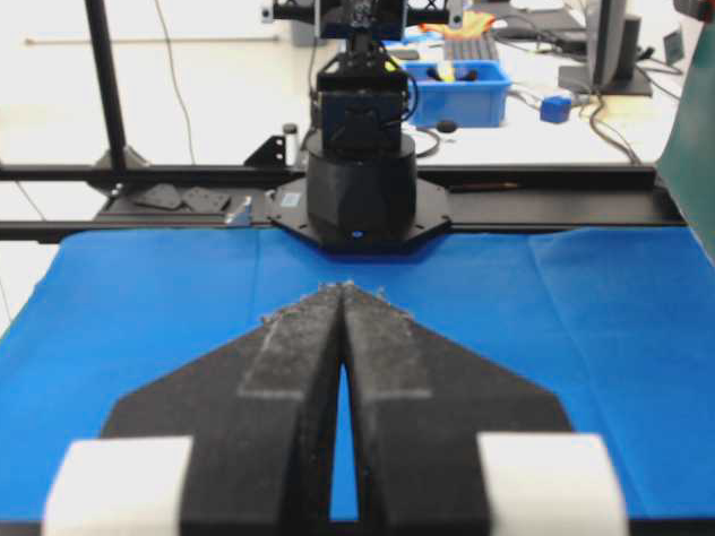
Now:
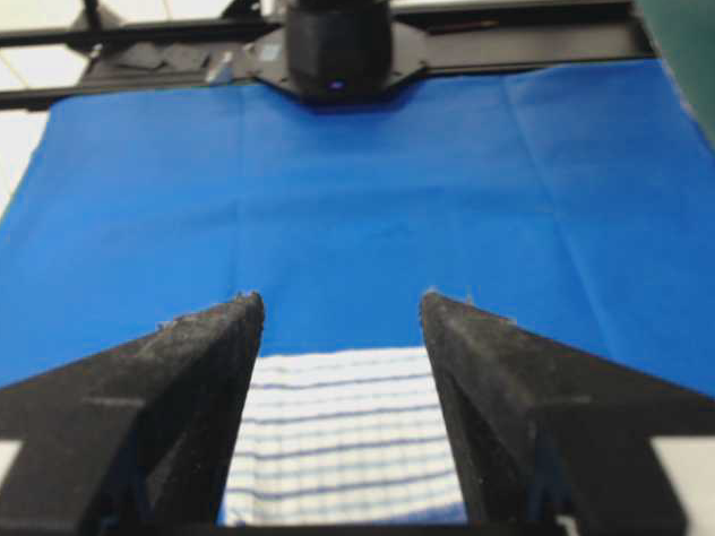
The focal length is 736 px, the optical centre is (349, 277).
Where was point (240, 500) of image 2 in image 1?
out of view
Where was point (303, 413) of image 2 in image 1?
out of view
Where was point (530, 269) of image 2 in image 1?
hidden
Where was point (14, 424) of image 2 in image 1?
on the gripper
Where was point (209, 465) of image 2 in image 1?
on the gripper
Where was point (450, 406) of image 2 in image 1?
on the gripper
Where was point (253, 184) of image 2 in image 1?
hidden
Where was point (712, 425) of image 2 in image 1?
on the gripper
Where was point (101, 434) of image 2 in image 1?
on the gripper
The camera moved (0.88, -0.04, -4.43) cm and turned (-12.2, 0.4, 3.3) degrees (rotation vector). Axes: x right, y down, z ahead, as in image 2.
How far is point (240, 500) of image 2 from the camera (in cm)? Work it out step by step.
Same point in image 1: out of view, so can't triangulate
Depth by eye ≈ 44.3 cm
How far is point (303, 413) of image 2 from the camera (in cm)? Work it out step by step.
Same point in image 1: out of view, so can't triangulate
Depth by eye ≈ 48.9 cm
